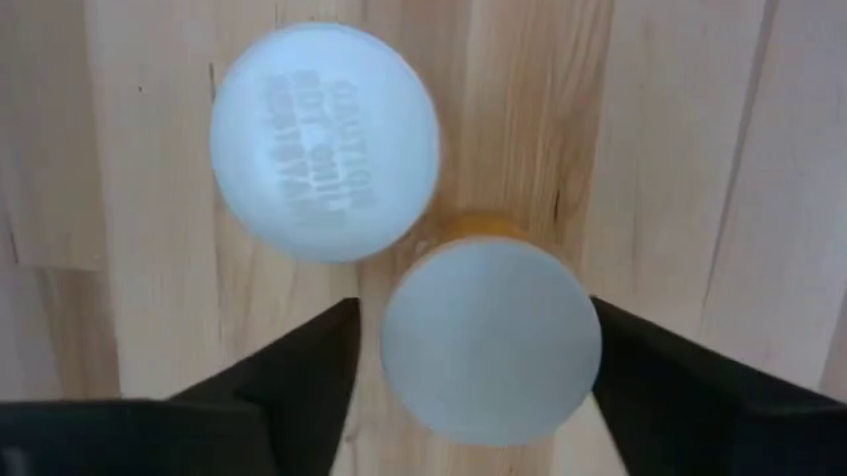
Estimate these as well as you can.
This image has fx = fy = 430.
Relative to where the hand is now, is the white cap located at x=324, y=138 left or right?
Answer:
Left
